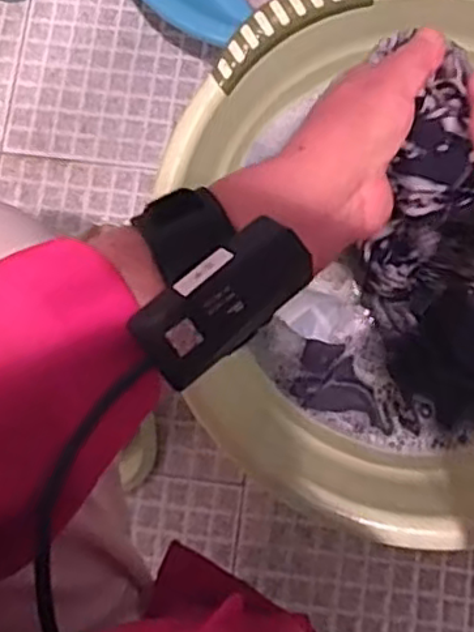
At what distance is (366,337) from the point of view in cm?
69.6

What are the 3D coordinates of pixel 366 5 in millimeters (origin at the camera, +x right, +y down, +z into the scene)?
(106, -256, 587)

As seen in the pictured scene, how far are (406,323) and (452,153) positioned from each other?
13.10 inches

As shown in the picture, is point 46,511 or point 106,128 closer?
point 46,511

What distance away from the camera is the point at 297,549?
2.577ft

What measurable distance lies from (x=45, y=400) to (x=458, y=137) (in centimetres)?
22.7

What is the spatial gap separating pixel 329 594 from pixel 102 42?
23.56 inches

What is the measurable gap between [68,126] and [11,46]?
112 millimetres

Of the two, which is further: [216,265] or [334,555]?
[334,555]

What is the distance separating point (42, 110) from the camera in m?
0.805

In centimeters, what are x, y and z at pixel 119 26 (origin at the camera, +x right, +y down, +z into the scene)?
(-12.9, -31.4, 79.5)

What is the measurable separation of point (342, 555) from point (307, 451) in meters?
0.197

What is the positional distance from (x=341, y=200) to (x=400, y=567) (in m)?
0.526

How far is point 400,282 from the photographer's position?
1.894 feet

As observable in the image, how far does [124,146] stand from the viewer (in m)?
0.801

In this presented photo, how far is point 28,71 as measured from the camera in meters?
0.804

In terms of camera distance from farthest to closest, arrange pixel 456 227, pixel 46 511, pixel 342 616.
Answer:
1. pixel 342 616
2. pixel 456 227
3. pixel 46 511

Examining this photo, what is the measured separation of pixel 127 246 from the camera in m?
0.327

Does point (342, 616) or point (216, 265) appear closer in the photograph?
point (216, 265)

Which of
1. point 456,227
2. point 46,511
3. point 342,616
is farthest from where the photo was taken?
point 342,616

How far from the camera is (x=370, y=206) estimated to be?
0.359 metres

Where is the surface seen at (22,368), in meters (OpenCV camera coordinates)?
(-0.077, 0.017, 0.296)

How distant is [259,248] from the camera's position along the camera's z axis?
0.291 meters
